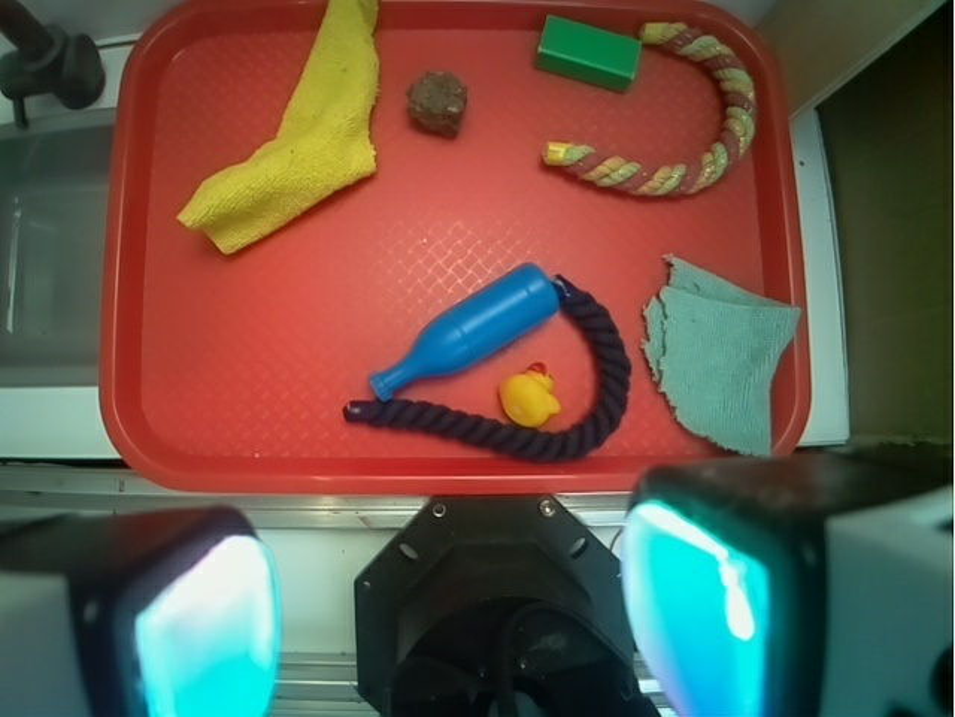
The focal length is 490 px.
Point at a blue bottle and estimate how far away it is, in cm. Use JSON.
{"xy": [478, 326], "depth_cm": 26.4}
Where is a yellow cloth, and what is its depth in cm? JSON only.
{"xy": [297, 141], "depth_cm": 26.7}
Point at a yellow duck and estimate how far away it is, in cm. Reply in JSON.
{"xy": [527, 399], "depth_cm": 26.8}
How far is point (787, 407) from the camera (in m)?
0.28
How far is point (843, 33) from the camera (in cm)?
23.7
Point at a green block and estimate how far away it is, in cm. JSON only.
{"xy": [590, 51], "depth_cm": 29.2}
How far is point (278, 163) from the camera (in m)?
0.26
